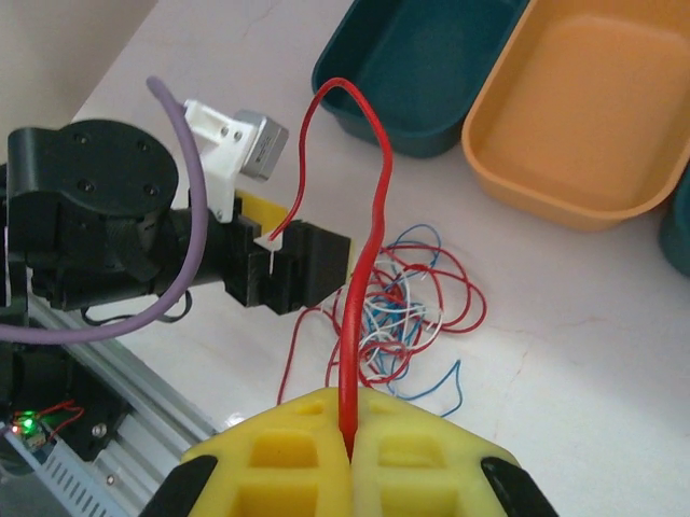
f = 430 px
**How far is pixel [555, 334] from me, looking through this camera?**
About 35.8 centimeters

**How far is pixel [195, 16] from me, looking through this camera?**
About 59.1 centimeters

**How far is pixel [376, 317] from me, looking through this camera?**
About 40.2 centimeters

**How far is pixel [573, 386] from me, looking through this camera?**
About 34.4 centimeters

**How far is pixel [46, 430] from me, looking through this camera?**
About 45.3 centimeters

